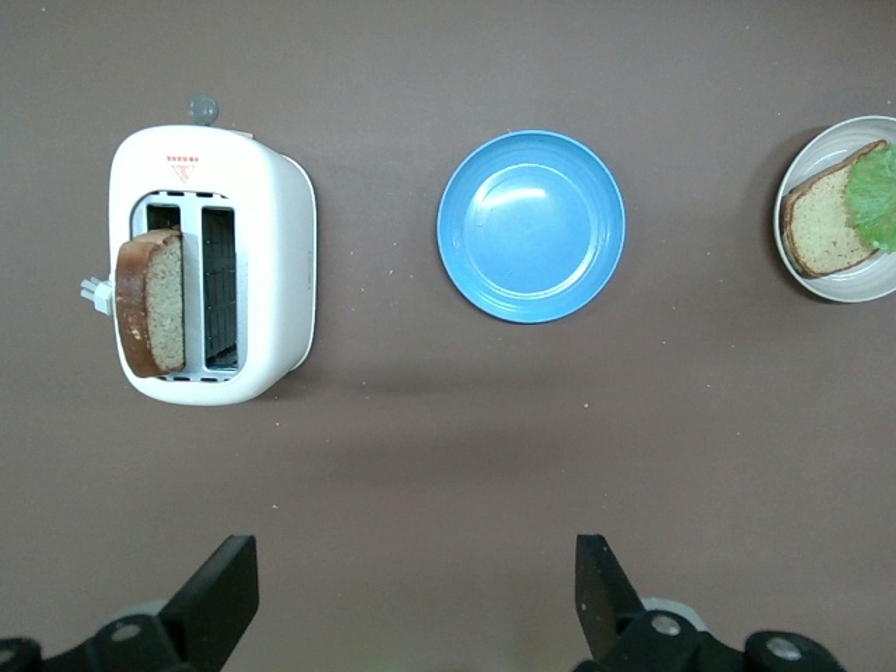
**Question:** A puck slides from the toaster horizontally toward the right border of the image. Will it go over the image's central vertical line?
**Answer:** Yes

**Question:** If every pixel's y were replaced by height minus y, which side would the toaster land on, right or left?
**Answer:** Left

